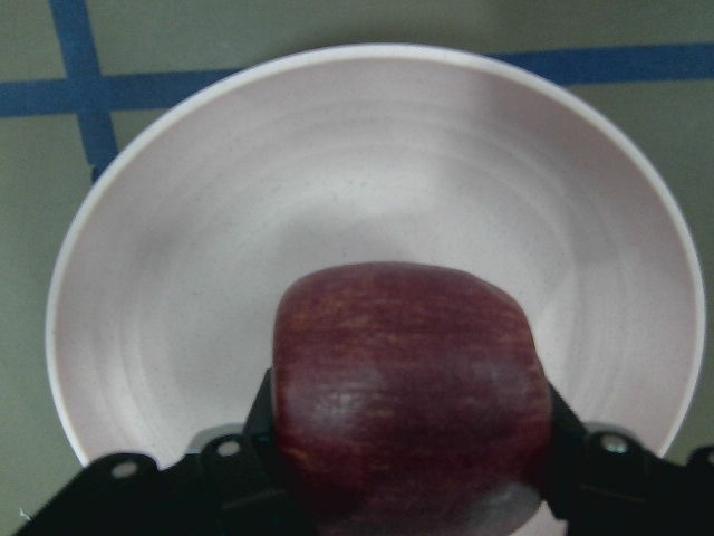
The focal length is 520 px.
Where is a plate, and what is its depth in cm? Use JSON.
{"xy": [328, 156], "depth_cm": 15.1}
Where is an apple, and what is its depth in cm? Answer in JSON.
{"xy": [413, 395], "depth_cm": 11.3}
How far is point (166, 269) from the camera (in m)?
0.161
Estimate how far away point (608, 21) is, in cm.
14.7
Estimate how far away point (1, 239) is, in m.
0.167
